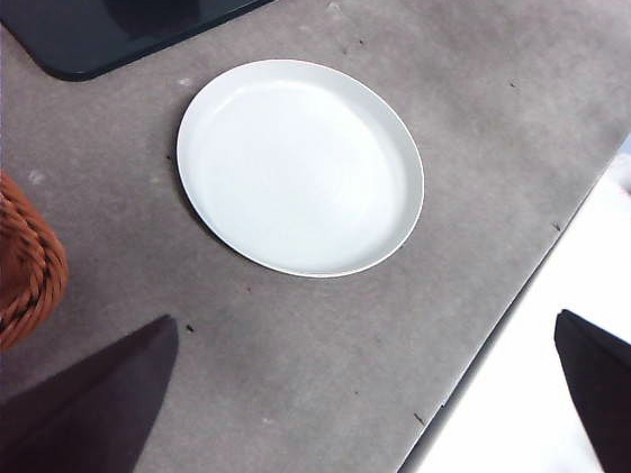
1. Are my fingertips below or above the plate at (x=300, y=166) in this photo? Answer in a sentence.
The fingertips appear below the plate at (x=300, y=166) in the photo.
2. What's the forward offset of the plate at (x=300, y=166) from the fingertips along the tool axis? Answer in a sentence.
Along the tool axis, the plate at (x=300, y=166) sits beyond the tool tip by 274 millimetres.
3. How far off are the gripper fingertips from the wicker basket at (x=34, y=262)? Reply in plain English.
Distance from the fingertips to the wicker basket at (x=34, y=262): 200 millimetres.
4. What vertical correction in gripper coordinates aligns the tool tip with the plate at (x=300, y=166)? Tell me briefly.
Shift 40 millimetres down.
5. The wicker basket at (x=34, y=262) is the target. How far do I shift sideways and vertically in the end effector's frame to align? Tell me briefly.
Shift 160 millimetres to the left and 40 millimetres down.
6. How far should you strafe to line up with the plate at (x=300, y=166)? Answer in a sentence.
Laterally, the plate at (x=300, y=166) lies away from the gripper tips by 53 millimetres to the left.
